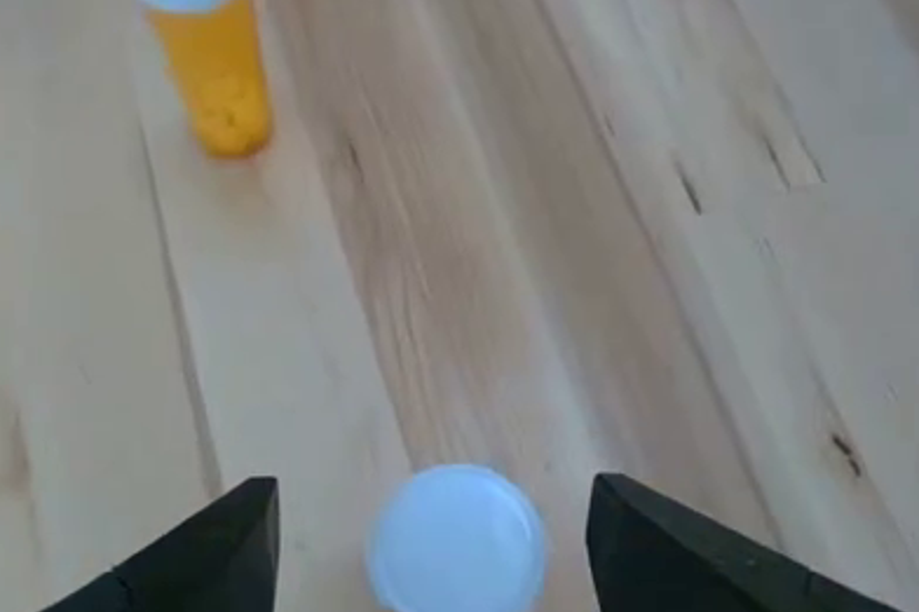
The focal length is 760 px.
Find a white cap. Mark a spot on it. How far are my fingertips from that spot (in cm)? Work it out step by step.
Where the fingertips would meet: pixel (442, 510), depth ≈ 10.9 cm
White cap: pixel (458, 552), depth ≈ 11.4 cm
Forward = object depth - fingertip depth = 11.4 - 10.9 = 0.5 cm
Right of the fingertips ≈ 0.3 cm
Down from the fingertips ≈ 0.7 cm
Straight-line distance = √(forward² + right² + down²) = √(0.5² + 0.3² + 0.7²) = 0.9 cm
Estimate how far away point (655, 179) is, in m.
0.20
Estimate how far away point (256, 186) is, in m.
0.20
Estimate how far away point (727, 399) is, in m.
0.19
